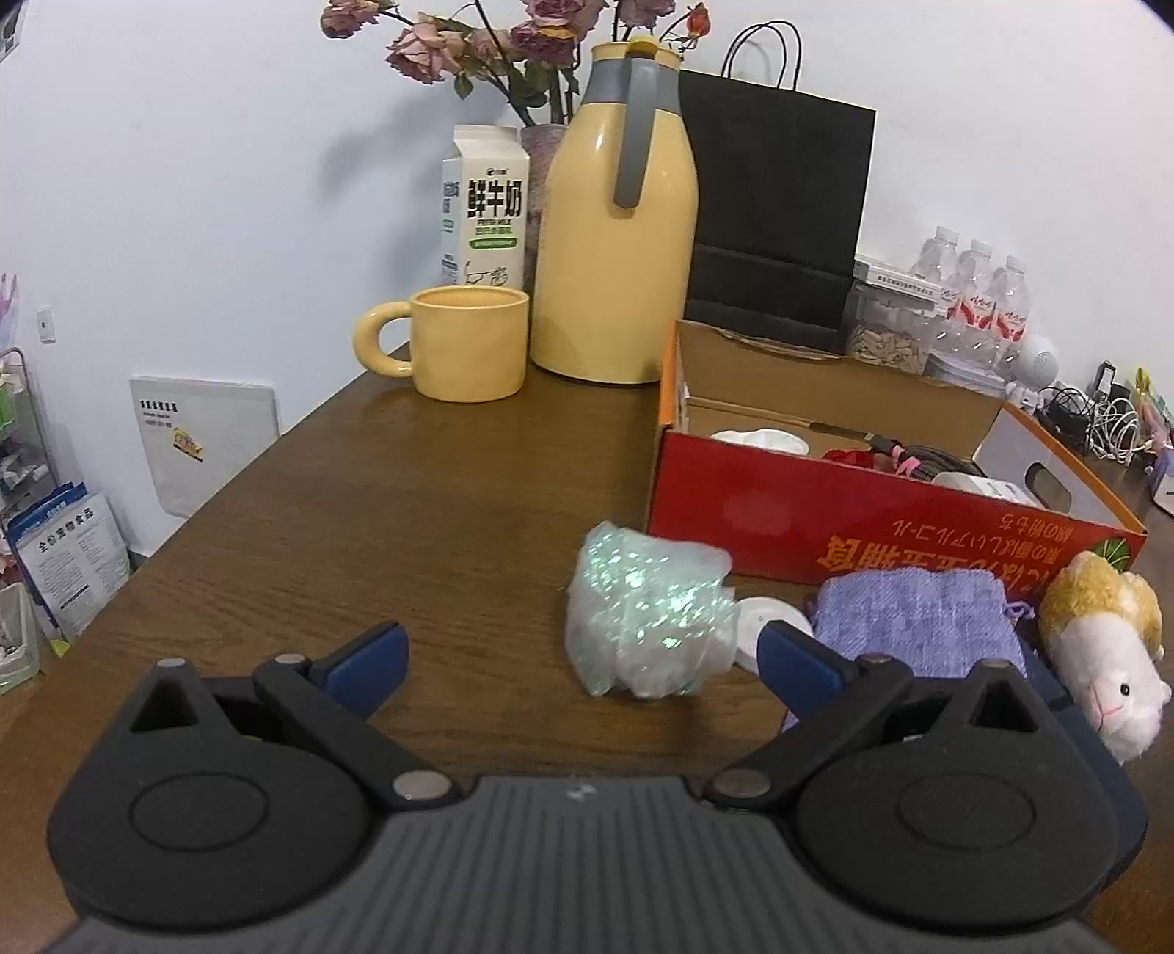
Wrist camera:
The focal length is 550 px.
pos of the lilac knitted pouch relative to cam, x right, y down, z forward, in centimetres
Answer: (13.9, 5.1, 19.3)
